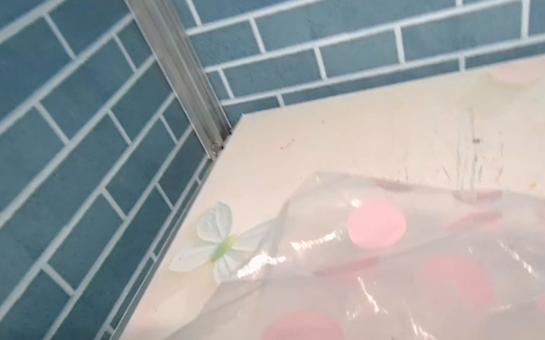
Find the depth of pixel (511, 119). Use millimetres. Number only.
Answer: 340
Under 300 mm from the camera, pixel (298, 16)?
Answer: no
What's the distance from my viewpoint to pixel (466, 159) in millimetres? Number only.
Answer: 325
